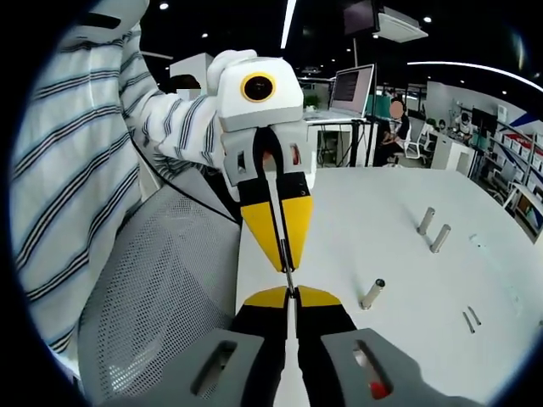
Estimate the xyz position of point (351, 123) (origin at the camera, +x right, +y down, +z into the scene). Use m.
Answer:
(0.266, -0.326, 0.604)

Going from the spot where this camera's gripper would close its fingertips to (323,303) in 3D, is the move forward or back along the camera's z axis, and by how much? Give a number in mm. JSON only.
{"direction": "back", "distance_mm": 42}

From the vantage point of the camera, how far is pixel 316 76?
4.241 m

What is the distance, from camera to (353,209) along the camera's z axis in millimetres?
417

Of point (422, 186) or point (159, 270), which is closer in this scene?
point (159, 270)

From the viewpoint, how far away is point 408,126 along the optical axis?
176.3 centimetres

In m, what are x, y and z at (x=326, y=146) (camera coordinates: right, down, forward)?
(0.689, -0.975, 2.679)

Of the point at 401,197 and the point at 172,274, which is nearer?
the point at 172,274

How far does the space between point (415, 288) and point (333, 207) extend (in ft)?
0.875

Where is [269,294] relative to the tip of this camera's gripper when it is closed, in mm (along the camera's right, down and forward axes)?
(-12, -12, -31)

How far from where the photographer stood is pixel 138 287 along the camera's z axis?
0.493 feet

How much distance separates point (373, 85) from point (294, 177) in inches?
79.38

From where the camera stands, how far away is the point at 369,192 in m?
0.479

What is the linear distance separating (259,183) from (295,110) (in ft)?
0.248

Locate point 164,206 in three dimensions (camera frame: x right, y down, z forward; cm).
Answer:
(-18.1, -0.2, 23.2)

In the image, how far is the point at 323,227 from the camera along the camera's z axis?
1.202 ft

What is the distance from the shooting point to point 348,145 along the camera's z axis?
79.87 inches

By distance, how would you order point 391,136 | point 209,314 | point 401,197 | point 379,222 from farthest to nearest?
point 391,136
point 401,197
point 379,222
point 209,314

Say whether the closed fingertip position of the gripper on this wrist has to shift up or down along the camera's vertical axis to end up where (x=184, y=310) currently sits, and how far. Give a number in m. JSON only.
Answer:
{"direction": "down", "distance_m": 0.075}

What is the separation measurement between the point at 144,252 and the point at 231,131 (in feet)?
0.615

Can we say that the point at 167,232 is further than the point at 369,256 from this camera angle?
No

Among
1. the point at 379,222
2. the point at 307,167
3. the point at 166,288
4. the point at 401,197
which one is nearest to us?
the point at 307,167

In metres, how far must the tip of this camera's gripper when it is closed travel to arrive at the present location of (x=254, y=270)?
0.172

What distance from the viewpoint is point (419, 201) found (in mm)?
433

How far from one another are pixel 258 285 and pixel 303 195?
195mm

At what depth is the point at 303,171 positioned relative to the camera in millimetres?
135

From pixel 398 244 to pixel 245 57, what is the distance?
1.290 ft
